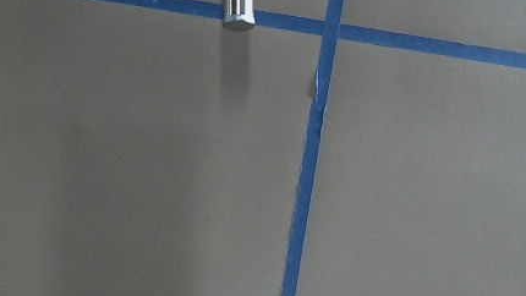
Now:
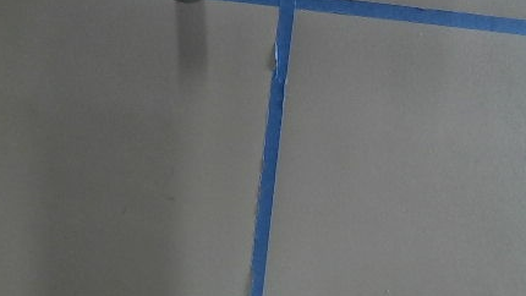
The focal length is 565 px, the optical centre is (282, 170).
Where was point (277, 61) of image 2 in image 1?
[317, 89]
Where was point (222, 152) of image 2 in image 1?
[258, 176]
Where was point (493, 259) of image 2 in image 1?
[521, 294]
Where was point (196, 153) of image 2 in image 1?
[233, 176]
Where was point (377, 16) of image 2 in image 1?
[418, 49]
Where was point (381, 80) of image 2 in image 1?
[418, 112]
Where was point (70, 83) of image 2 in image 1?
[113, 101]
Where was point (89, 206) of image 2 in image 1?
[126, 222]
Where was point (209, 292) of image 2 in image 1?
out of view
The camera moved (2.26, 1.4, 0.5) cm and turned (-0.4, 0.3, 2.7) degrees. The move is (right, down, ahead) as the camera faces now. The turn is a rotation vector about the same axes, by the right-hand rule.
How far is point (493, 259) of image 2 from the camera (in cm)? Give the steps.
Same point in image 1: (521, 294)
Lens distortion: small
Corrected for the turn = (521, 294) rotated by (0.4, -0.3, -2.7) degrees = (523, 278)
Shift in x = 523 - 493 = 30 px
Pixels from centre = 523 - 282 = 241 px
Depth = (focal length * move right - pixels from centre * move ahead) / shift = (565 * 2.26 - 241 * 0.5) / 30 = (1276.9 - 120.5) / 30 = 1156.4 / 30 = 38.5 cm
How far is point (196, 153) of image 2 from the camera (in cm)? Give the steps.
Same point in image 1: (233, 176)
Lens distortion: small
Corrected for the turn = (233, 176) rotated by (0.4, -0.3, -2.7) degrees = (230, 174)
Shift in x = 230 - 196 = 34 px
Pixels from centre = 230 - 282 = -52 px
Depth = (focal length * move right - pixels from centre * move ahead) / shift = (565 * 2.26 - (-52) * 0.5) / 34 = (1276.9 - (-26)) / 34 = 1302.9 / 34 = 38.3 cm
